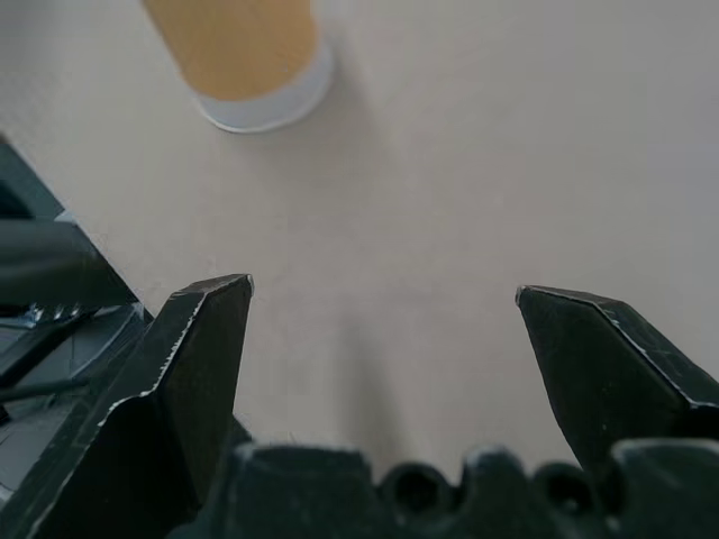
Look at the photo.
What distance separates the point at x=248, y=181 from the camera? 20.3 centimeters
how about the point at x=653, y=421, is it farther than 3 centimeters from the camera yep
Camera-wise, the point at x=218, y=231 or the point at x=357, y=412, which is closer? the point at x=357, y=412
quick check: the point at x=607, y=427 or the point at x=311, y=51 closer to cam? the point at x=607, y=427
